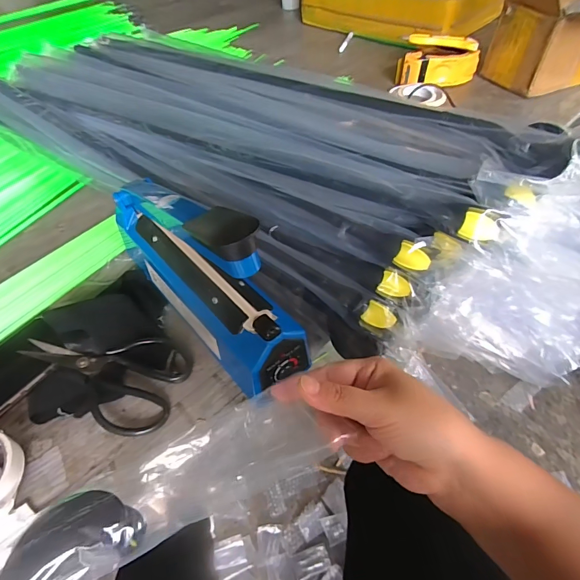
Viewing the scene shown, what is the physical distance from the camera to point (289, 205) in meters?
0.450

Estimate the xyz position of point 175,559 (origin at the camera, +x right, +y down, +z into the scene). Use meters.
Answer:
(-0.144, 0.340, 0.474)

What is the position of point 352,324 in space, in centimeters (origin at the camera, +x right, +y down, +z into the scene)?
(6.2, 3.5, 37.5)

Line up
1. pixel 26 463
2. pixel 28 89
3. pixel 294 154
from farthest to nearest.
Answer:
pixel 28 89 > pixel 294 154 > pixel 26 463

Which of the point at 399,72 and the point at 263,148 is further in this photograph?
the point at 399,72

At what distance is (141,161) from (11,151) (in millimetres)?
333

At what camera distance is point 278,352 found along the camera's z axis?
13.21 inches

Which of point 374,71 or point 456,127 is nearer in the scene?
point 456,127

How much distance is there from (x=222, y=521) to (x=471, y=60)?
1198mm

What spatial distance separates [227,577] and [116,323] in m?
0.783

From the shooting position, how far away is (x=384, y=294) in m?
0.379

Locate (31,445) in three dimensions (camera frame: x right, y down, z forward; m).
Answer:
(-0.242, 0.146, 0.351)

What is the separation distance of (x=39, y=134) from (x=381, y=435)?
2.279 feet

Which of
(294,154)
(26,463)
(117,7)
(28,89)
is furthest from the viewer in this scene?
(117,7)

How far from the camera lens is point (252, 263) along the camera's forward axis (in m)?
0.276

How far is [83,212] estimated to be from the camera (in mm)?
569

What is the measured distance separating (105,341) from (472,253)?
37.6 cm

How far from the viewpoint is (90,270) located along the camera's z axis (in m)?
0.485

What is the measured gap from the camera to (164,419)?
36.1 cm

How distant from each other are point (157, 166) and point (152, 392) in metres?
0.316

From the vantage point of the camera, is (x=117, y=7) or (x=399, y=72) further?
(x=117, y=7)

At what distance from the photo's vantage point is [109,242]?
0.499 meters

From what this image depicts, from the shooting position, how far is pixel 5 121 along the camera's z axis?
2.131ft
